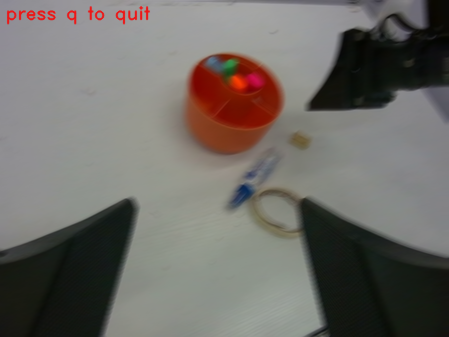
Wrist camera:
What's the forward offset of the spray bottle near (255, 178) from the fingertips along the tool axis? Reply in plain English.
Close to 20.4 cm.

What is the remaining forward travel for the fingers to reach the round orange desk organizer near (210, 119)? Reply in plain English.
22.9 cm from the fingertips.

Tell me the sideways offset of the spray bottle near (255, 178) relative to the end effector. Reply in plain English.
Maybe 5.3 cm right.

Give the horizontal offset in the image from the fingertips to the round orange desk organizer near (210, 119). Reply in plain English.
Something like 1.6 cm left.

